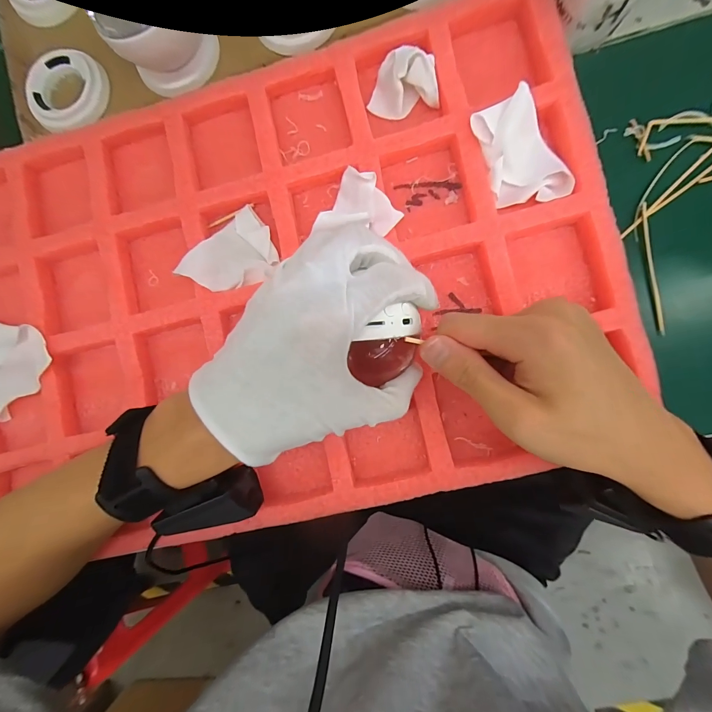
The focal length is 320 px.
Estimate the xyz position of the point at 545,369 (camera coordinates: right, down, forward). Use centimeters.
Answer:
(8.7, 0.6, 14.8)

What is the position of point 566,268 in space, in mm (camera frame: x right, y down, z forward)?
(148, -62, 228)

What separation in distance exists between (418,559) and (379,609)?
8.2cm

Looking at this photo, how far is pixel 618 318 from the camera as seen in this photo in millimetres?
210

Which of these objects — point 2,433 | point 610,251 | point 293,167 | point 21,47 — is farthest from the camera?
point 21,47

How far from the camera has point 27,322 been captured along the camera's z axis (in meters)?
0.25

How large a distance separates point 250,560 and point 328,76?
568mm

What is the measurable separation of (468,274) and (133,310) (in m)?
0.25

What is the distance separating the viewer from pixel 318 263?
0.16 metres

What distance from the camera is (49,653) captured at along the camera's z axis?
1.533 feet

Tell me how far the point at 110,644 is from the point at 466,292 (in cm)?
89.2

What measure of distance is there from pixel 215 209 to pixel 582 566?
1256 mm

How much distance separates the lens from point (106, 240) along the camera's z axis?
0.803 feet

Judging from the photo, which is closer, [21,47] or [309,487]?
[309,487]

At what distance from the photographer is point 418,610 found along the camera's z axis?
0.32m

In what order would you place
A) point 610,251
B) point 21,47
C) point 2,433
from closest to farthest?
point 610,251 < point 2,433 < point 21,47

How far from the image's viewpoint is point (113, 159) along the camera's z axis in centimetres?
25.9

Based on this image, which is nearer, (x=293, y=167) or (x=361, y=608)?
(x=293, y=167)

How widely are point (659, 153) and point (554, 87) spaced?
0.10m

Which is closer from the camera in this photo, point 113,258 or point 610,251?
point 610,251

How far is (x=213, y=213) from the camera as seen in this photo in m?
0.25

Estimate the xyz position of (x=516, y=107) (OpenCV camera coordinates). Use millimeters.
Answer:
(106, -164, 213)

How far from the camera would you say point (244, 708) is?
232mm
